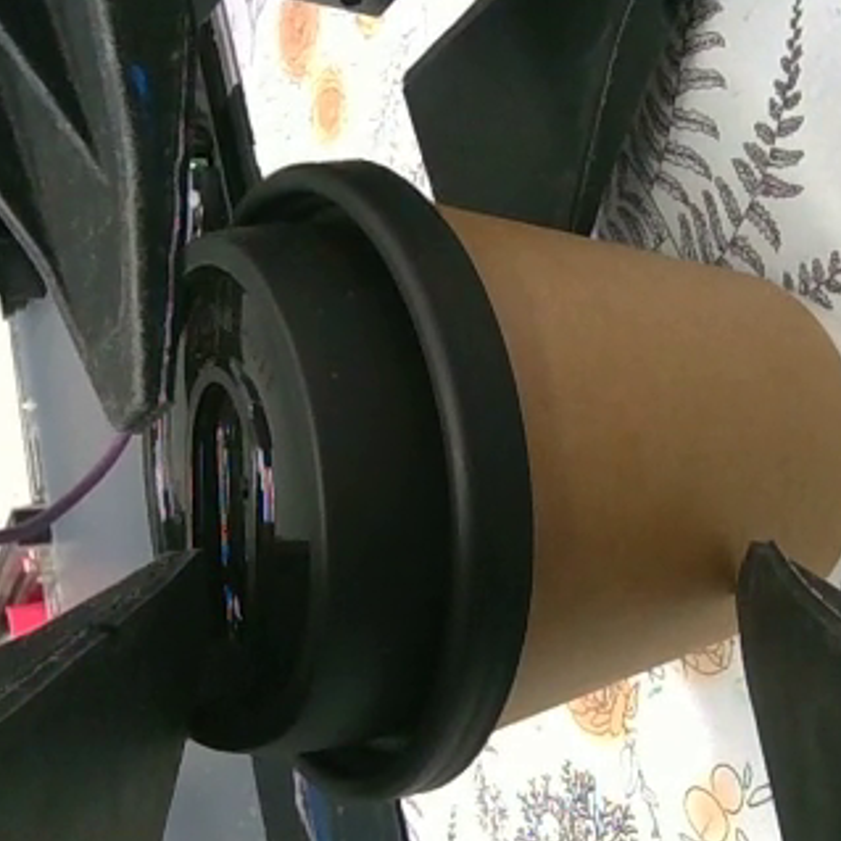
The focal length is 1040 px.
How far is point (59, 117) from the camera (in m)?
0.15
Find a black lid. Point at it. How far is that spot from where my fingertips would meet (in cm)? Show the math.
Where the fingertips would meet: pixel (476, 574), depth ~ 14.9 cm
Black lid: pixel (354, 475), depth ~ 11.7 cm
Ahead = object depth - fingertip depth = 11.7 - 14.9 = -3.2 cm
Right of the fingertips ~ -1.3 cm
Down from the fingertips ~ -1.5 cm
Straight-line distance = sqrt(ahead**2 + right**2 + down**2) = sqrt((-3.2)**2 + (-1.3)**2 + (-1.5)**2) = 3.8 cm
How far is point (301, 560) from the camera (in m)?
0.12
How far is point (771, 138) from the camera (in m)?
0.19
